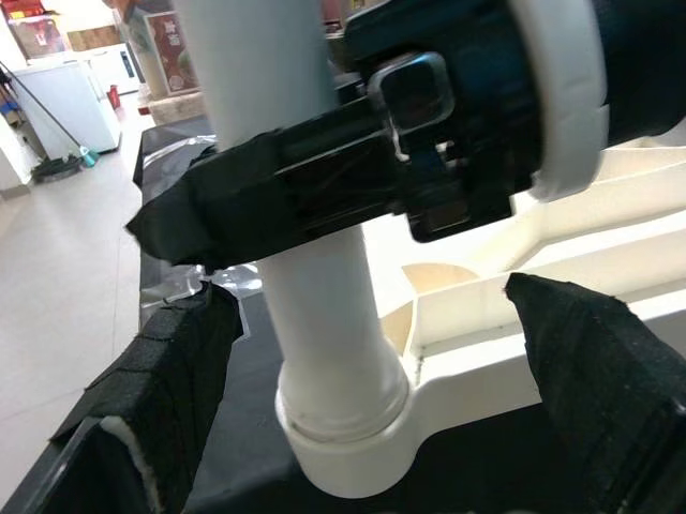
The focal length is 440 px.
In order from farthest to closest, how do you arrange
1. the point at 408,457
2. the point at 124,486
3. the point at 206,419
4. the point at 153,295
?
the point at 153,295 > the point at 408,457 > the point at 206,419 > the point at 124,486

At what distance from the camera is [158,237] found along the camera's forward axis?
10.5 cm

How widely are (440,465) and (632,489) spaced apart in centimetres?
17.6

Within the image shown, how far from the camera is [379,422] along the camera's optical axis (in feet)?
0.610

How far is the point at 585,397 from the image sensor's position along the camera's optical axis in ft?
0.250

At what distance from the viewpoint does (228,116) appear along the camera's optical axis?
0.368ft

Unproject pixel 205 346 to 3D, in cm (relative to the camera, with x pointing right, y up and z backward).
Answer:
(-2.7, -1.7, -8.4)

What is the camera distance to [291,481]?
0.671 feet

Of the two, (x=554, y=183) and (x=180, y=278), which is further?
(x=180, y=278)

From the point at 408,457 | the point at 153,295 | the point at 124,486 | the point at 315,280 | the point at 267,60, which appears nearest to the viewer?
the point at 124,486

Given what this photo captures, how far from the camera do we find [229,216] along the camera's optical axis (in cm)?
9.8

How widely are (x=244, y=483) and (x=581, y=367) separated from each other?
17.5 cm

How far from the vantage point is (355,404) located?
18.0 cm

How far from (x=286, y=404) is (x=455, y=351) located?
0.095 meters

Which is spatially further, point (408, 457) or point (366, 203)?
point (408, 457)

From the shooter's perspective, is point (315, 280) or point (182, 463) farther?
point (315, 280)

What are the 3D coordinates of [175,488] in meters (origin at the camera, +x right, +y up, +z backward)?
(-0.029, -0.038, -0.072)

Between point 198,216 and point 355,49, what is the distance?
51 millimetres

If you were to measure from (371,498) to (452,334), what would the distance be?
0.313 ft

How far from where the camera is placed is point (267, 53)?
104 millimetres

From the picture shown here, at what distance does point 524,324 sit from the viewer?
100 mm

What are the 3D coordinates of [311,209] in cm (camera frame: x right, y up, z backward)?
(-0.8, 1.1, -9.9)

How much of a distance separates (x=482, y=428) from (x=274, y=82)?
0.201 metres
